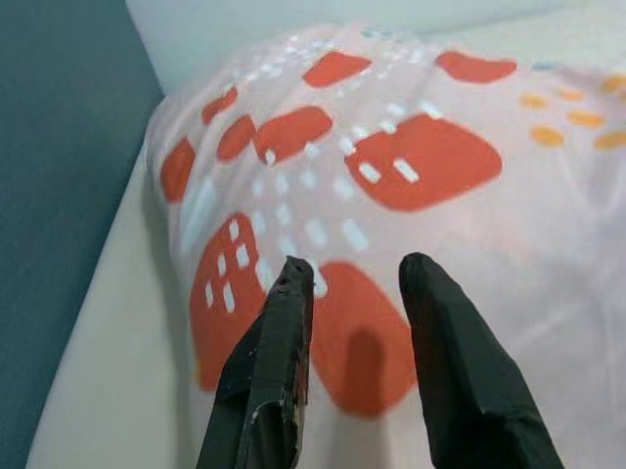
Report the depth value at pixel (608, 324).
Relative to the camera, pixel (608, 324) sits at a depth of 137 millimetres.
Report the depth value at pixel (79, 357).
Relative to the camera, pixel (79, 357) sits at a depth of 348 millimetres.
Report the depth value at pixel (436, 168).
Relative to the camera, pixel (436, 168) sits at a depth of 180 millimetres.
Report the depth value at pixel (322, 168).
Relative to the camera, pixel (322, 168) sits at a depth of 207 millimetres.
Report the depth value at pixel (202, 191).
Relative to the camera, pixel (202, 191) sits at a depth of 282 millimetres.
